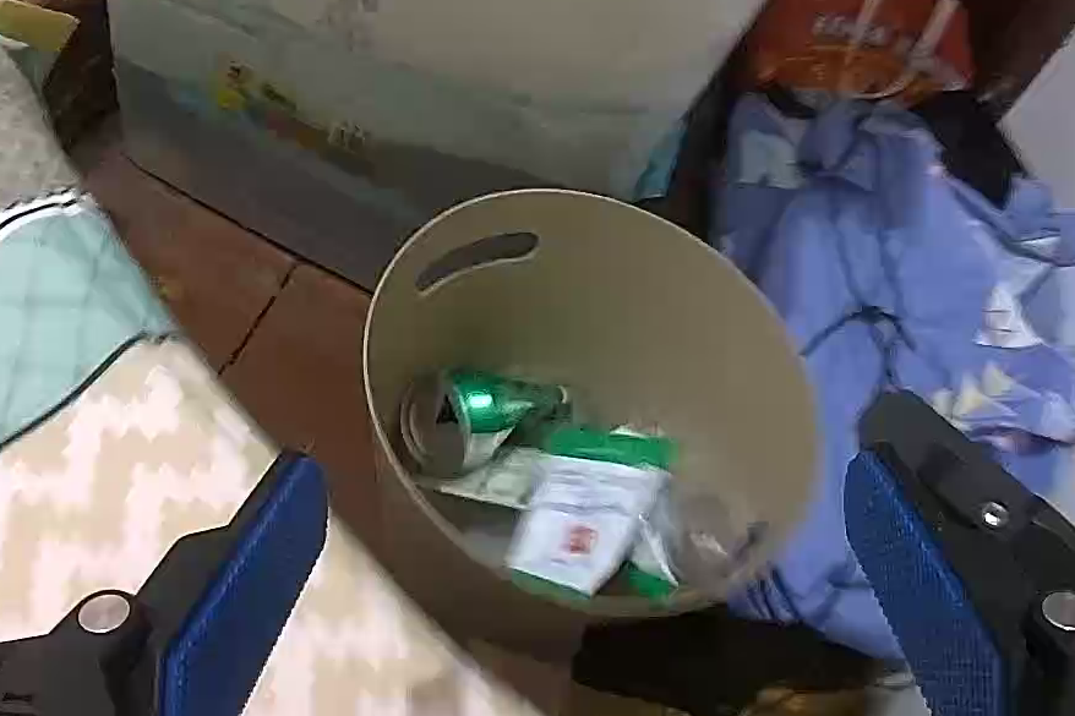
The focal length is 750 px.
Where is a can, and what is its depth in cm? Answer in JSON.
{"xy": [457, 414], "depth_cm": 39.6}
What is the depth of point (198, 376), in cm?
23.6
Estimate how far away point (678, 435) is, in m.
0.424
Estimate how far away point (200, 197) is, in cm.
53.0
